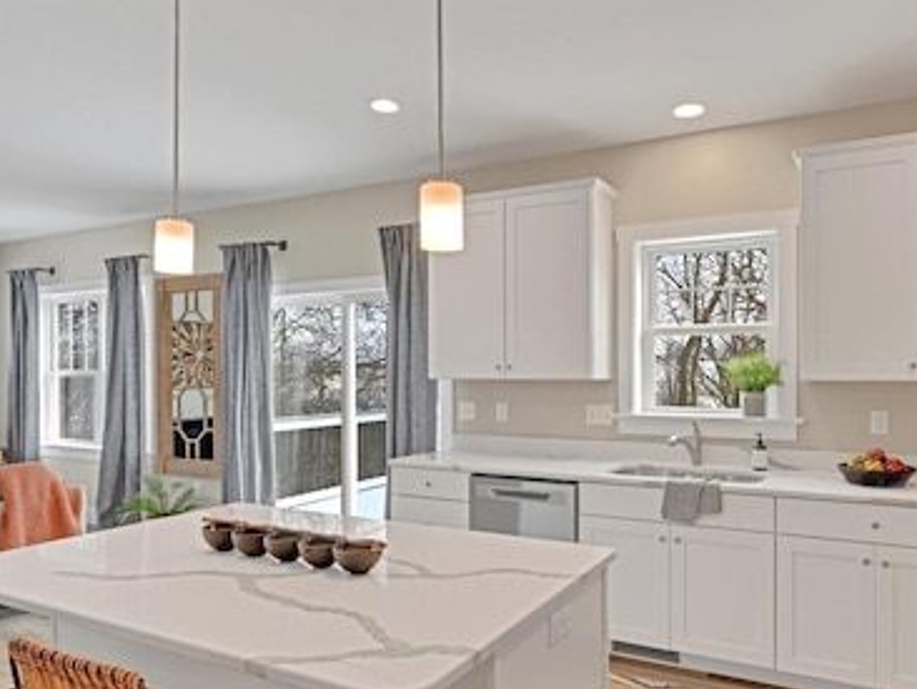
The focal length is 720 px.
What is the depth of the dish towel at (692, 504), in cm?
327.3
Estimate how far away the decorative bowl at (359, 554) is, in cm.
184.3
